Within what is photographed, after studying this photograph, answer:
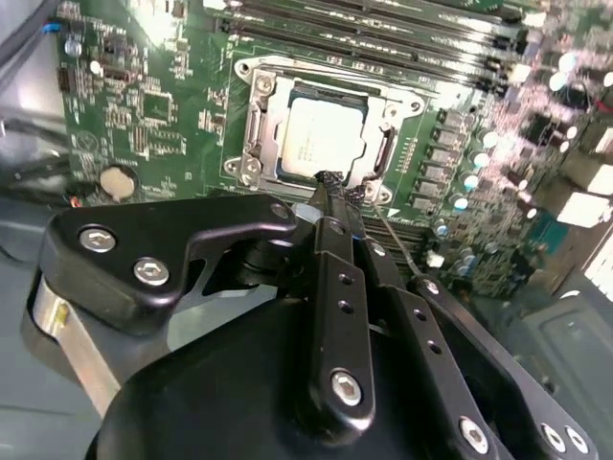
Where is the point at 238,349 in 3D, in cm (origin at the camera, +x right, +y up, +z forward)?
(-1.2, -2.2, 6.9)

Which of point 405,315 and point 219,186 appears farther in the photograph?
point 219,186

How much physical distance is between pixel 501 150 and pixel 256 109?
0.14 metres

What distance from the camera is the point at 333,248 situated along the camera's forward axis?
0.11m

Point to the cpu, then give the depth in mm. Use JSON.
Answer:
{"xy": [321, 144], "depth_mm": 210}

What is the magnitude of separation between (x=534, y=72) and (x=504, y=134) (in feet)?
0.11

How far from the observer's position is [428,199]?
0.23 meters

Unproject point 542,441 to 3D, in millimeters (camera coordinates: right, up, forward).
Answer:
(47, -42, 75)

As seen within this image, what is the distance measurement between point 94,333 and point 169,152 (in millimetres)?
172

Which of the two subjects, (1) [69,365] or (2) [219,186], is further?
(2) [219,186]

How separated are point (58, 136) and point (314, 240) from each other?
20.5cm

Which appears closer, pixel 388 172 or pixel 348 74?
pixel 348 74

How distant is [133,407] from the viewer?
5.3 cm

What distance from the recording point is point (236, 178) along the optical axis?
9.05 inches

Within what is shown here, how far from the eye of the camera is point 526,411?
0.08 metres

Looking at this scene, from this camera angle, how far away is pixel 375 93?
0.660ft

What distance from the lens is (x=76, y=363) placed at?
71 mm

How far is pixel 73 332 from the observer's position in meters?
0.07

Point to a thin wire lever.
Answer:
[402,248]
